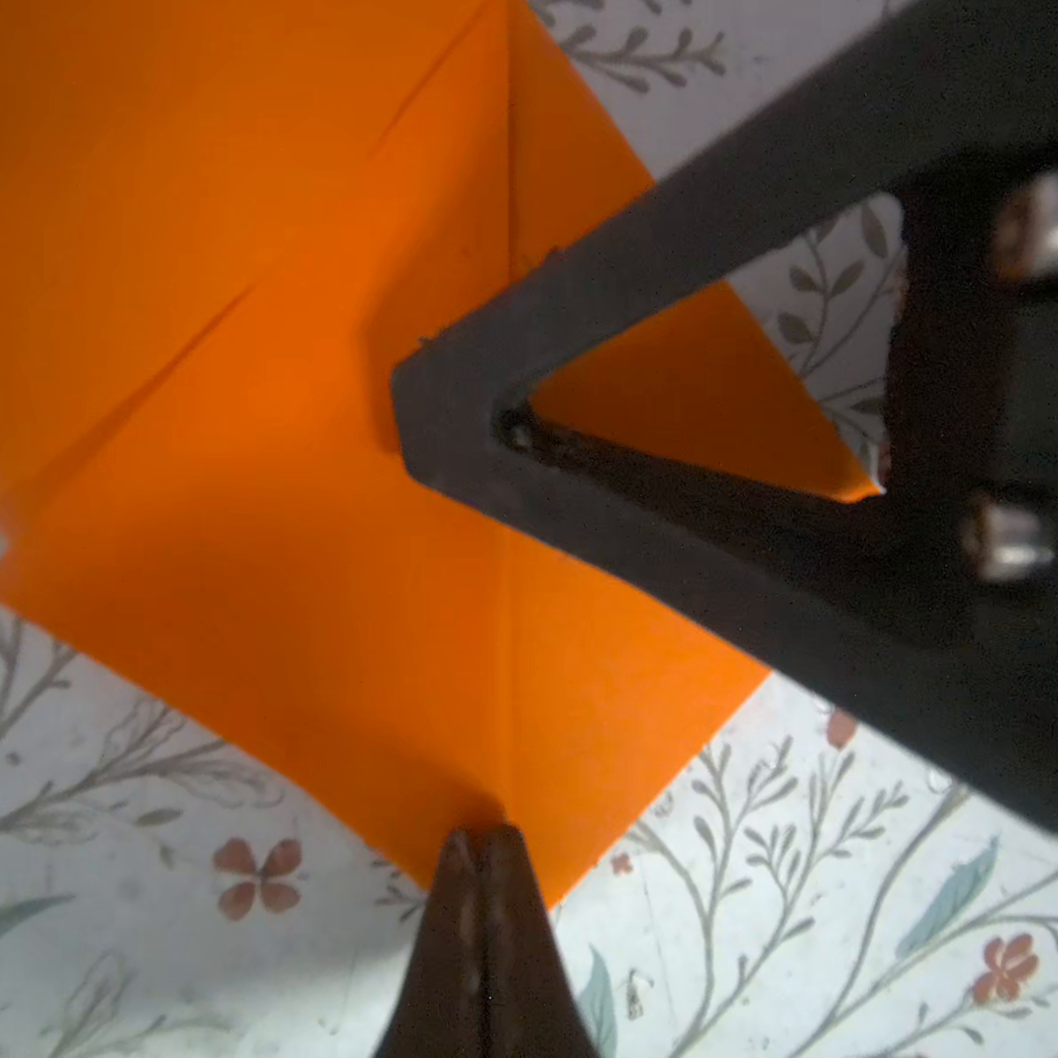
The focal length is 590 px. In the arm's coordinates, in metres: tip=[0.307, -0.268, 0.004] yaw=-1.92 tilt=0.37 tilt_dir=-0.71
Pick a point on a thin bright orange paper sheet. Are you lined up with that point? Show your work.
Thin bright orange paper sheet: pixel (459, 681)
Spot straight below the gripper: (480, 850)
Offset right in the picture ≈ -0.003 m
Offset up in the picture ≈ 0.029 m
Picture right, in the arm's axes = (cos(yaw), sin(yaw)) = (cos(-1.92), sin(-1.92)) = (-0.342, -0.940)
Picture up, in the arm's axes = (-sin(yaw), cos(yaw)) = (0.940, -0.342)
Move = offset right × picture right + offset up × picture up = -0.003 × (-0.342, -0.940) + 0.029 × (0.940, -0.342) = (0.028, -0.007) m
Goal = tip + move = (0.307, -0.268) + (0.028, -0.007) = (0.335, -0.275) m
Distance to move = √(0.028² + (-0.007)²) = 0.029 m
Lined up (within 0.02 m)? 0.029 ≥ 0.02, so no
